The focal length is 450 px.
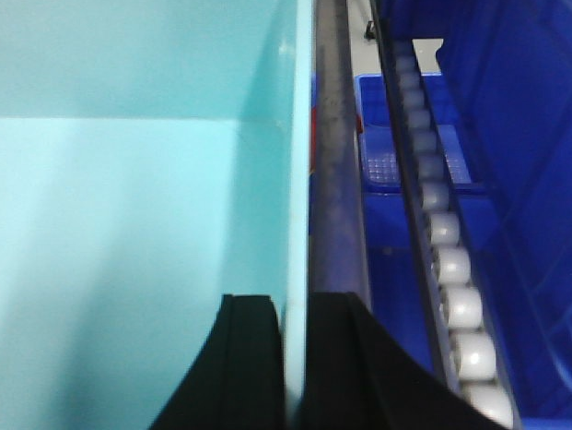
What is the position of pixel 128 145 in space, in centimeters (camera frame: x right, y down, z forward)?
(-7.7, -3.4, 22.4)

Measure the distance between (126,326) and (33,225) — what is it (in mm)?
65

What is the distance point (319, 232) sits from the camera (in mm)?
325

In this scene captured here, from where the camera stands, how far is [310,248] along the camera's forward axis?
31.3 cm

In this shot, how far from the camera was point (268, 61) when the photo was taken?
237 millimetres

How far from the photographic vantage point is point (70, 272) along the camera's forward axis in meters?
0.201

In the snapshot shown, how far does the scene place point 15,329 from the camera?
0.196 metres

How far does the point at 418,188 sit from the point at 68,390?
0.322 meters

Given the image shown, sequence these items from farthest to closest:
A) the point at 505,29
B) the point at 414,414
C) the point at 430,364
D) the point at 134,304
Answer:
the point at 505,29
the point at 430,364
the point at 134,304
the point at 414,414

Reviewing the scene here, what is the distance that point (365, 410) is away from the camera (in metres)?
0.076

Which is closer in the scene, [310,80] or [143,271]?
[310,80]

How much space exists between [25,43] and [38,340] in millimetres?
138

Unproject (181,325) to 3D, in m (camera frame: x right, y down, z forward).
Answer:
(-0.044, 0.047, 0.196)

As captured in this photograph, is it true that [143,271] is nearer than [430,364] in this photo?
Yes

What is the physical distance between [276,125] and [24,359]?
169 mm

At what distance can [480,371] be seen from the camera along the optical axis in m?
0.303

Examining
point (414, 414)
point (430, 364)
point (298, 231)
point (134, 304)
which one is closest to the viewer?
point (414, 414)

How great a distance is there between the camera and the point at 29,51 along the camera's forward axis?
21.9cm

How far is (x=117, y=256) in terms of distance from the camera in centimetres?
20.2

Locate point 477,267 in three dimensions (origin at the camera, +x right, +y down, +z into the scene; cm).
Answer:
(14.6, 4.0, 35.0)

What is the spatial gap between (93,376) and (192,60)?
14.9 cm

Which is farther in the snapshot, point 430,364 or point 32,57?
point 430,364
